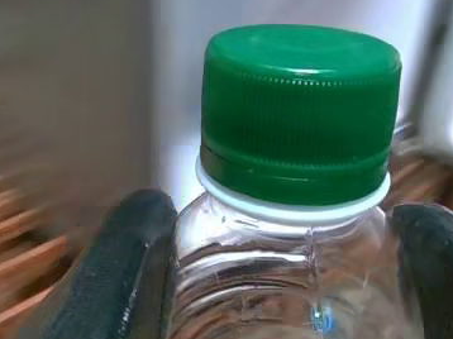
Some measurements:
The estimated width of the green cap is 2.9 centimeters.
